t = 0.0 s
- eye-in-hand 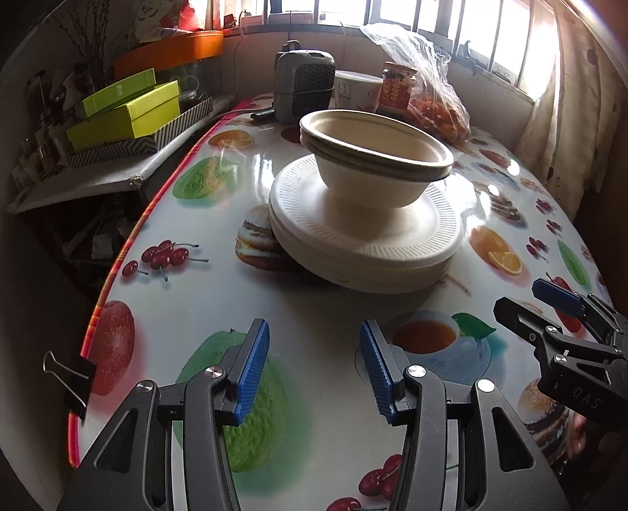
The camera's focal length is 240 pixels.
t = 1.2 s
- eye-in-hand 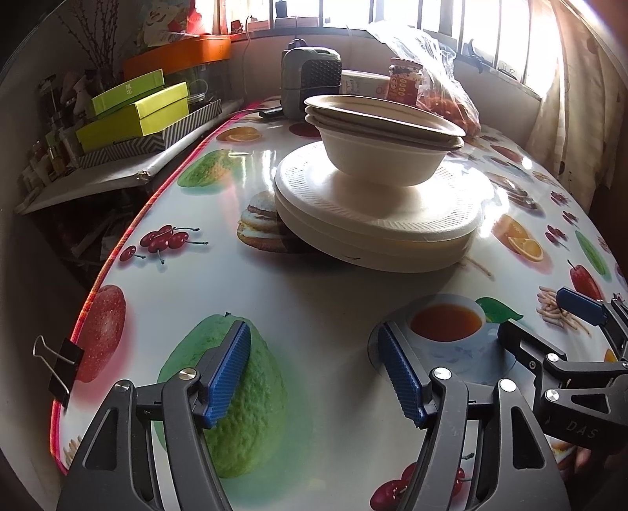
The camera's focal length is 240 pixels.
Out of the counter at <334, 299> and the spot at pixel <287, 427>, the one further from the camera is the counter at <334, 299>.
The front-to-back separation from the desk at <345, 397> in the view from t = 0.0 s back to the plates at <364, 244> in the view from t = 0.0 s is 4.0 cm.
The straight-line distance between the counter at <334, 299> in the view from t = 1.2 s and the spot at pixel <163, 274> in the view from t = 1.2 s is 12.0 cm.
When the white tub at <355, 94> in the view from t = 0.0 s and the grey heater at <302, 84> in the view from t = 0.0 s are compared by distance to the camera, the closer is the grey heater.
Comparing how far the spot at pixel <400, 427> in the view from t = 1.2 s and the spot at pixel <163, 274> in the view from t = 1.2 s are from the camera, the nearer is the spot at pixel <400, 427> in the view from t = 1.2 s.
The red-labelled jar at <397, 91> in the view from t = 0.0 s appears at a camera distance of 34.4 cm.
